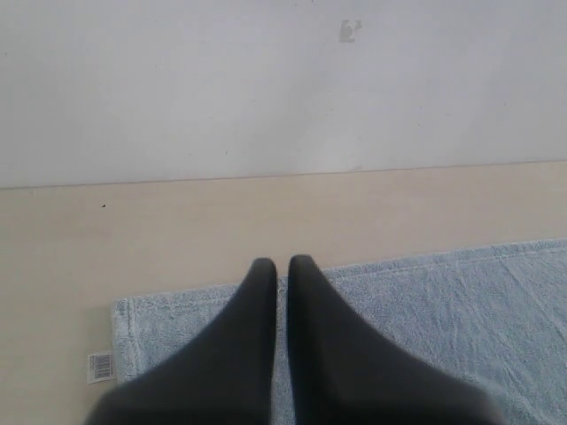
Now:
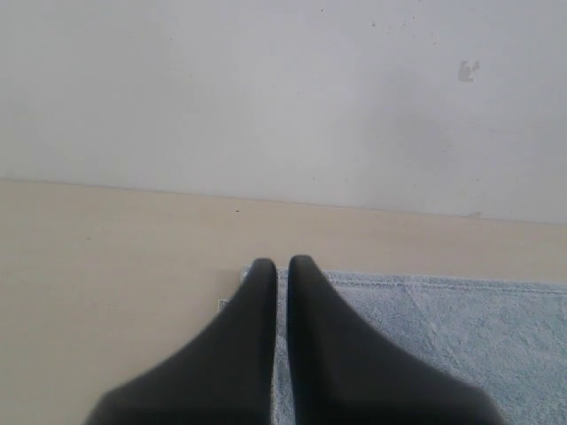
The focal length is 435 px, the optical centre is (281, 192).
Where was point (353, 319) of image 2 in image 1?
on the gripper
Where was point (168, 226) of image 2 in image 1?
[18, 246]
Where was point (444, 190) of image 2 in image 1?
[327, 151]
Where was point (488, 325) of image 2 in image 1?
hidden
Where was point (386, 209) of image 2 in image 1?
[271, 174]
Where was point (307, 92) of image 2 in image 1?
[168, 64]
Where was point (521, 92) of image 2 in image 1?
[402, 50]
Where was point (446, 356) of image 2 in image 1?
hidden
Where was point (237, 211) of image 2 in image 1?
[104, 204]
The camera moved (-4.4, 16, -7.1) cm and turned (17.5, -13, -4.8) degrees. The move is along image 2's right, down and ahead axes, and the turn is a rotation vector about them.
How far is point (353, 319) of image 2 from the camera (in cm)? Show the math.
Same point in image 1: it moves with the camera, so can't triangulate
Estimated depth ≈ 8.3 cm
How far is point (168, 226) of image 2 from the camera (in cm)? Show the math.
Same point in image 1: (18, 246)
Lens distortion: small
Without the rotation = (18, 246) rotated by (-17.5, 13, 4.8) degrees = (116, 359)
Parallax in y = 359 − 226 = 133 px
Pixels from centre = 359 − 192 = 167 px
Depth = (focal length × move down − pixels from centre × move ahead) ÷ parallax = (435 × 16 − 167 × (-7.1)) ÷ 133 = (6960 − (-1185.7)) ÷ 133 = 8145.7 ÷ 133 = 61.2 cm
